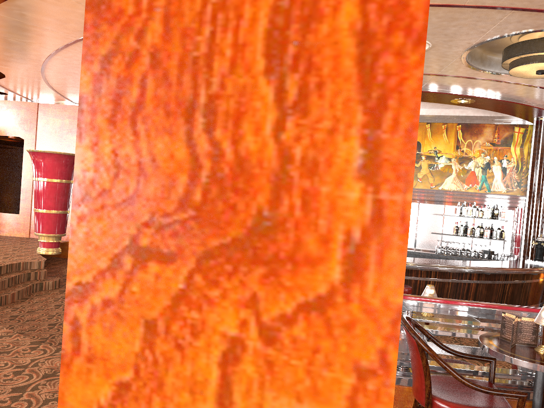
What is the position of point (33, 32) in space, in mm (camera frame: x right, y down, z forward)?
(-2931, -2195, 5795)

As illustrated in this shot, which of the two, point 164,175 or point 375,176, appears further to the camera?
point 164,175

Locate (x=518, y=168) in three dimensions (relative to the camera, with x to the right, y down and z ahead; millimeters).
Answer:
(4630, -786, 8838)

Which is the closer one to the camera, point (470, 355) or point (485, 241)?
point (470, 355)

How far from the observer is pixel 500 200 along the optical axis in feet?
29.3

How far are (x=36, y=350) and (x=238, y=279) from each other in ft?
13.4

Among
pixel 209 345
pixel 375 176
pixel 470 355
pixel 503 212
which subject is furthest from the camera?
pixel 503 212

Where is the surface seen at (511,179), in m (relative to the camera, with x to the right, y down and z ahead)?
(4.52, -0.58, 8.88)

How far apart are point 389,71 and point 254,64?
13 centimetres

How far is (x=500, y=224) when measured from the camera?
913 cm

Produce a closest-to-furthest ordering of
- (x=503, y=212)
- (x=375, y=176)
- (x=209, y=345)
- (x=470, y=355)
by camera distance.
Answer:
(x=375, y=176) → (x=209, y=345) → (x=470, y=355) → (x=503, y=212)

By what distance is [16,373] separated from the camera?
11.2 feet

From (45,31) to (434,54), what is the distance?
4650 mm

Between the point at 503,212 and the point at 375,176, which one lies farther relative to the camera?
the point at 503,212

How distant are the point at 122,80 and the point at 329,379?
355 mm

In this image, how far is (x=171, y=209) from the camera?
467mm

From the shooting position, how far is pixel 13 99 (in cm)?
1093

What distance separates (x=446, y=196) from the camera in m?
9.25

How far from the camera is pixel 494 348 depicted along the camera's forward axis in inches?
98.7

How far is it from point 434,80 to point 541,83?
1351 mm

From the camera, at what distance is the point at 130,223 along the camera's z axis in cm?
48

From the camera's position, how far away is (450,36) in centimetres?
481

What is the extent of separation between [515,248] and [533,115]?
99.5 inches
